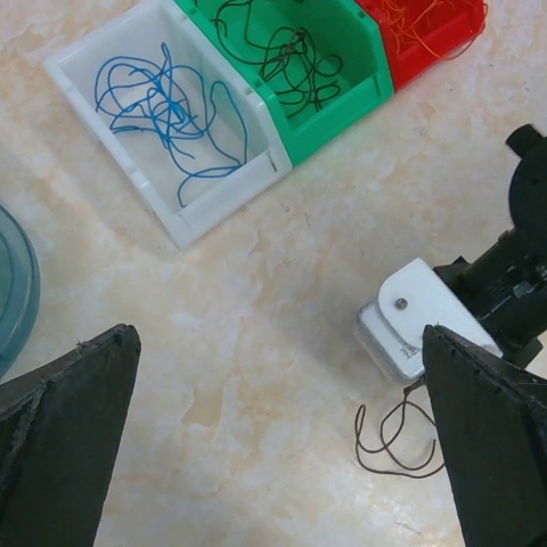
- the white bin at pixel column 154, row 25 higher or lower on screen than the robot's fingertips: higher
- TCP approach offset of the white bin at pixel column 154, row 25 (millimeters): 355
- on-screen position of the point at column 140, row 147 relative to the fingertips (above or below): above
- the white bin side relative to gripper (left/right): left
